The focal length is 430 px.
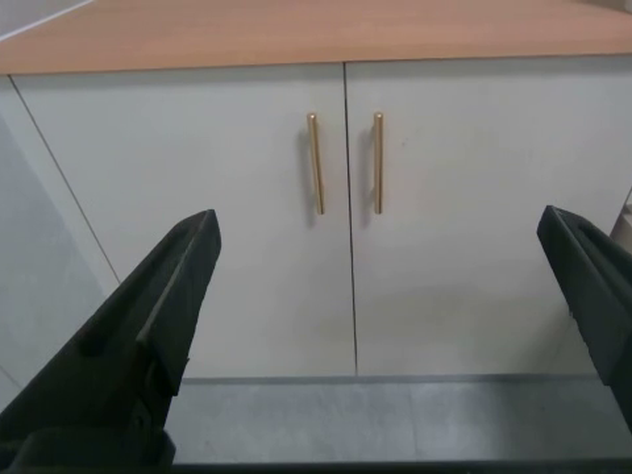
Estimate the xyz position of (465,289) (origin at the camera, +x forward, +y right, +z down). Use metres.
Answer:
(0.734, 0.265, 0.092)

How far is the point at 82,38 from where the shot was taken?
1.893 ft

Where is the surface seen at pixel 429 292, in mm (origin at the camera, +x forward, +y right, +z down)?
(745, 204, 100)

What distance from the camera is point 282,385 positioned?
1.058m

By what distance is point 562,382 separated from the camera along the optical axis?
977 mm

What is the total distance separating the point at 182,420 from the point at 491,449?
0.702 m

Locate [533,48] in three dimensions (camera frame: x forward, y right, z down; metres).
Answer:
(0.463, 0.247, -0.215)

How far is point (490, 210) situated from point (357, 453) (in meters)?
0.608

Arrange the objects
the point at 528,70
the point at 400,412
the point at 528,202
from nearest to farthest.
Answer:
the point at 528,70 < the point at 528,202 < the point at 400,412

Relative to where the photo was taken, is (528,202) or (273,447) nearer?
(528,202)

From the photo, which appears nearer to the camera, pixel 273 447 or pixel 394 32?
pixel 394 32

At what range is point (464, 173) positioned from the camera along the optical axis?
57.9cm

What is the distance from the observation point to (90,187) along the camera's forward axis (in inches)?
24.85

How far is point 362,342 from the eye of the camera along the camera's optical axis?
85.6cm

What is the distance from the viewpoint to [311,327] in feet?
2.714

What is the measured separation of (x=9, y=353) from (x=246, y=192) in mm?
368

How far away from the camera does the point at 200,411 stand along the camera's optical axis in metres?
1.021

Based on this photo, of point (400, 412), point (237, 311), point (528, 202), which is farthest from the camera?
point (400, 412)

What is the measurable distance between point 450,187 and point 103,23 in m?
0.570

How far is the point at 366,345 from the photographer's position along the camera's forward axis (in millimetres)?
863

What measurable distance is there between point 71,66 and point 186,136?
14.4 cm

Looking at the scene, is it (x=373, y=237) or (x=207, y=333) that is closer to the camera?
(x=373, y=237)

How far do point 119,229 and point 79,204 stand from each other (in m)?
0.064
